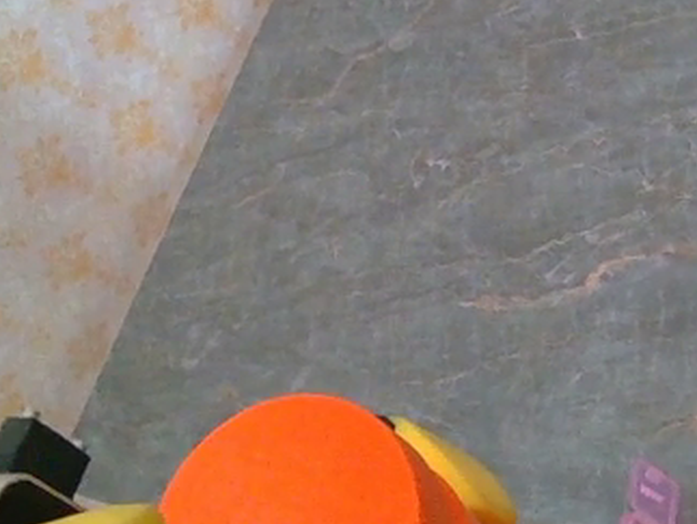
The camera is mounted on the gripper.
how far between point <454, 335> and point <678, 462>
(Unit: centimeters)
It's about 17.7 cm.
What's the range from the camera to point <296, 428> (centimeters)?
Around 15.3 cm.
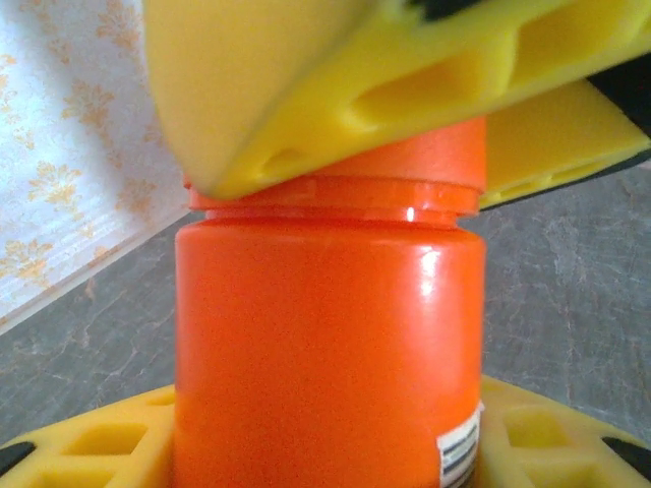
how far between point <149, 204> and point <197, 446>
(Unit: centimeters)
It's about 53.2 cm.
What's the range from the camera to point <149, 204> (centimeters)?
Around 54.1 cm.
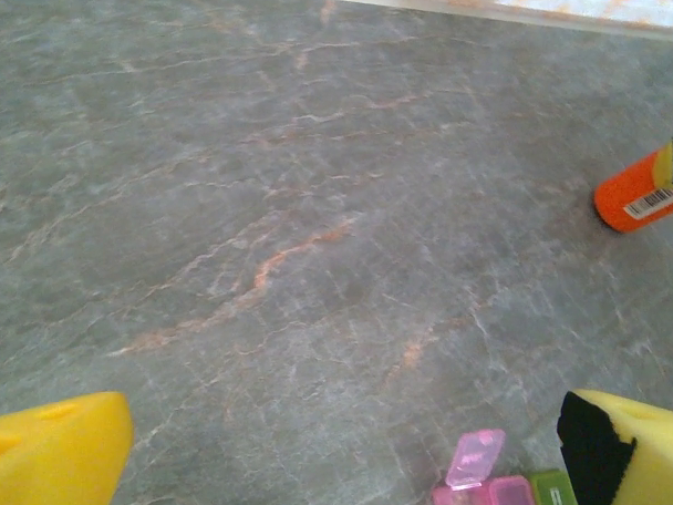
how far between point <609, 163> and point <17, 32>
(Unit: centimeters)
It's about 52.6 cm.
What's the range from the camera to point <599, 102> (centimeters)?
Around 47.5 cm.
